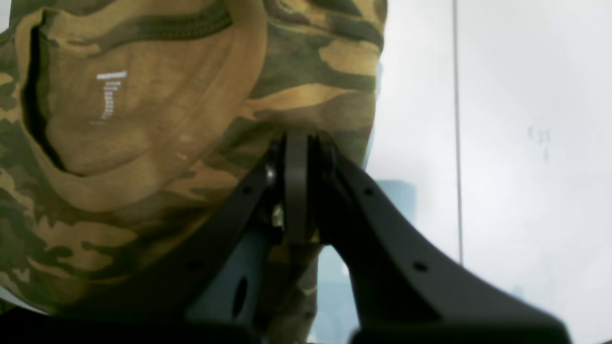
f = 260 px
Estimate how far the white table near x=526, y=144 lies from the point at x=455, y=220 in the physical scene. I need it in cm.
about 4.7 centimetres
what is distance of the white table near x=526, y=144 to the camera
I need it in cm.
about 11.9 centimetres
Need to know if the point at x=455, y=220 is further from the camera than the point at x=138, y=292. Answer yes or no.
yes
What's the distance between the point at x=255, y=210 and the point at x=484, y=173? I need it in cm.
about 11.2 centimetres
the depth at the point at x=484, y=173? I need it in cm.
about 12.6 centimetres
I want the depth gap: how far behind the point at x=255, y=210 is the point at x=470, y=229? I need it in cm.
about 5.5 centimetres
